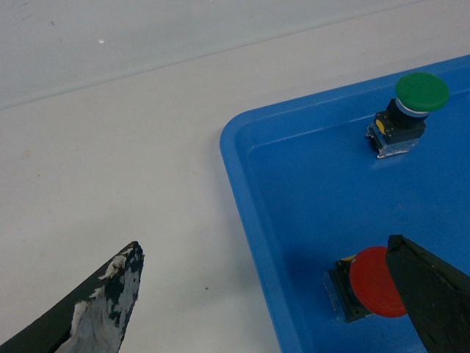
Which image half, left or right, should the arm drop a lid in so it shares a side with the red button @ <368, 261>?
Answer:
right
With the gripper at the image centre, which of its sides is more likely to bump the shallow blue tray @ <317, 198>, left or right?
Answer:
right
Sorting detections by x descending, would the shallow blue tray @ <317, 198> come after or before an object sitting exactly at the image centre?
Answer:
before
